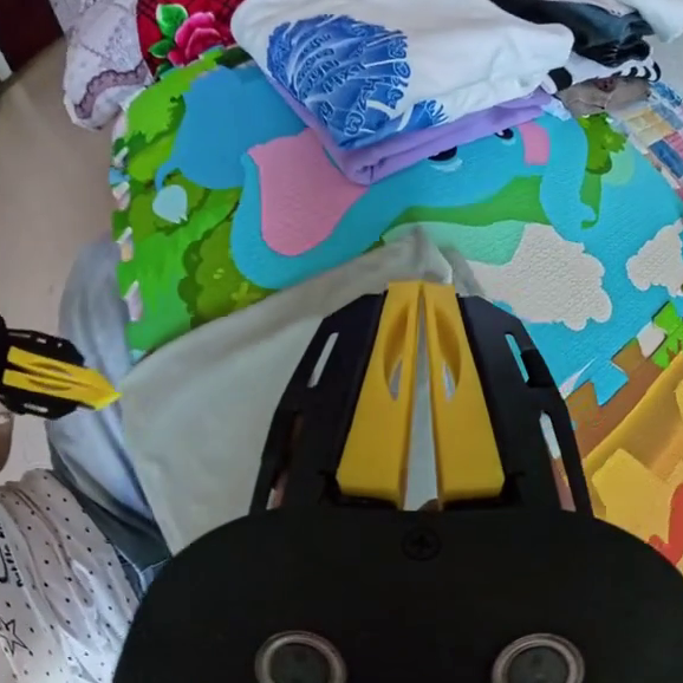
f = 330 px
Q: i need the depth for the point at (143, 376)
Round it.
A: The depth is 14 inches.
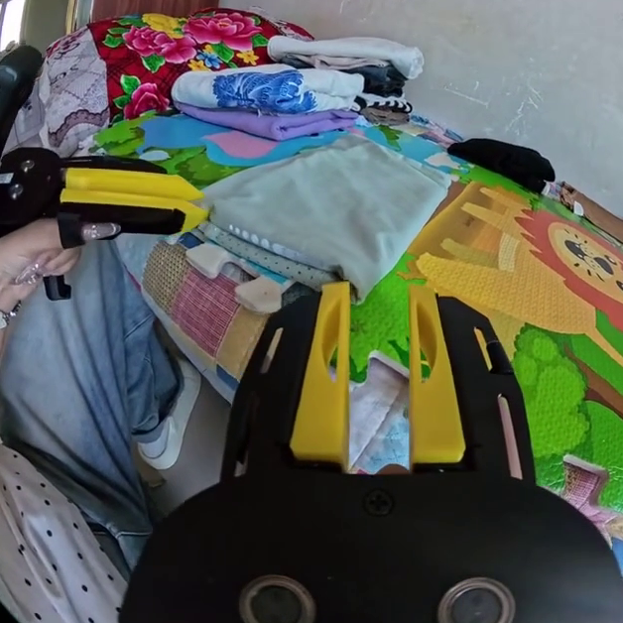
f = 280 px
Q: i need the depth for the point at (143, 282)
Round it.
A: The depth is 15 inches.
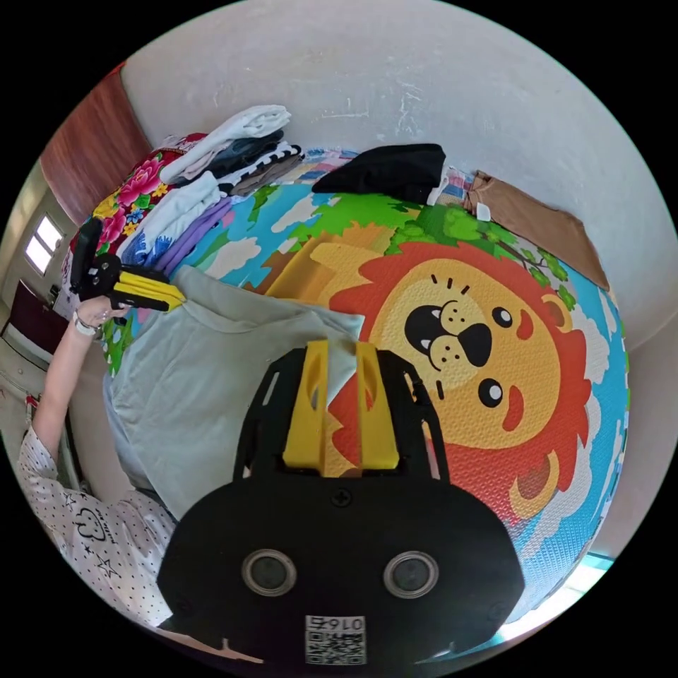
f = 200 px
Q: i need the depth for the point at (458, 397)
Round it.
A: The depth is 9 inches.
